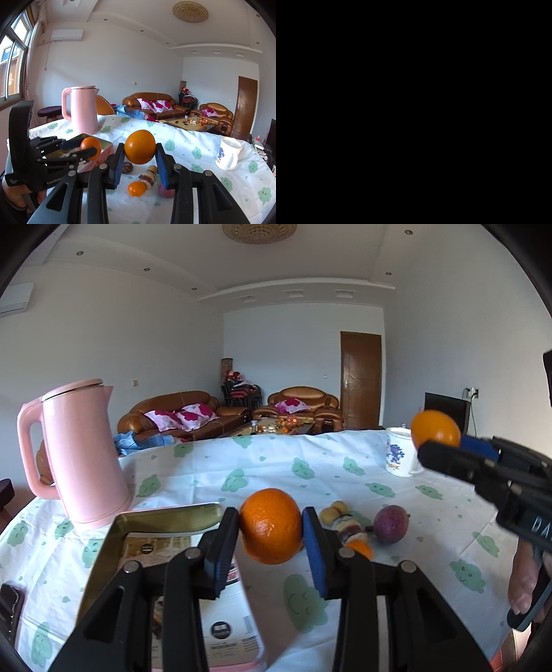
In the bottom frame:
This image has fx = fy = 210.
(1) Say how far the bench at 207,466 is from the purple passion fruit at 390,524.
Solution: Approximately 346 mm.
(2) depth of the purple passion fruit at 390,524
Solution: 213 mm, roughly.
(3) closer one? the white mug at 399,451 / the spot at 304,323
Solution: The white mug at 399,451 is nearer.
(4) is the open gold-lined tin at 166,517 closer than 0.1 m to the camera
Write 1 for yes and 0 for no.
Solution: 0
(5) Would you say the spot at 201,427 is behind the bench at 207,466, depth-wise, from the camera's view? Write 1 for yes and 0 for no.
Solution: 1
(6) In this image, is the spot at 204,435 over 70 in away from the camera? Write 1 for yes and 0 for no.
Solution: 1
